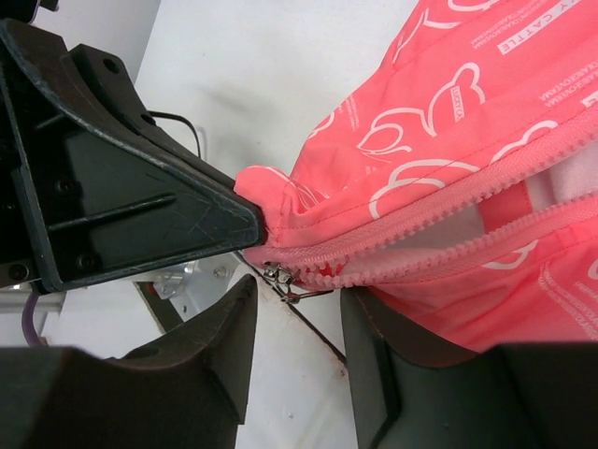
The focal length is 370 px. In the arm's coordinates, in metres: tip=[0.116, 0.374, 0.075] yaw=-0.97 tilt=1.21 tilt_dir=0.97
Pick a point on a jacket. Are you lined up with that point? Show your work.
Jacket: at (467, 140)
Where the gripper would land, going straight down: (298, 284)
Error right in the picture ≈ 0.065 m
Error up in the picture ≈ 0.047 m
Picture right, in the arm's axes = (cos(yaw), sin(yaw)) = (cos(-0.97), sin(-0.97)) = (0.565, -0.825)
Picture up, in the arm's axes = (-sin(yaw), cos(yaw)) = (0.825, 0.565)
Move = error right × picture right + error up × picture up = 0.065 × (0.565, -0.825) + 0.047 × (0.825, 0.565) = (0.075, -0.027) m
New position = tip + move = (0.116, 0.374) + (0.075, -0.027) = (0.191, 0.347) m
Length of the move = √(0.075² + (-0.027)²) = 0.080 m
Lined up (within 0.02 m)? 0.080 ≥ 0.02, so no
